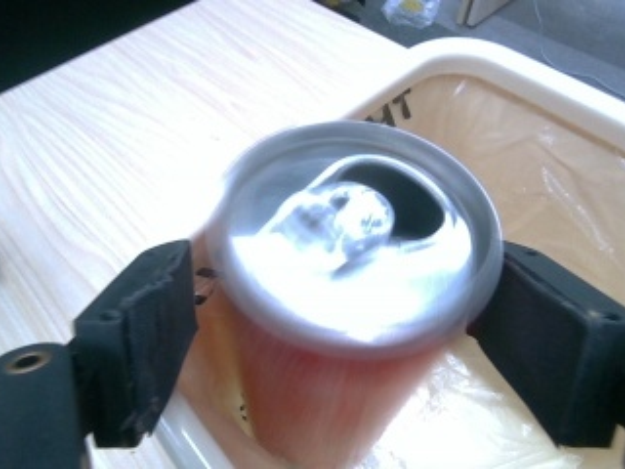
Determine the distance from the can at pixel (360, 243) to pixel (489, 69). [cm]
10.4cm
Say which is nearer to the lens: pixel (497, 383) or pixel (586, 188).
pixel (586, 188)
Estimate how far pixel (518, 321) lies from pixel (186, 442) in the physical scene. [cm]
6.5cm
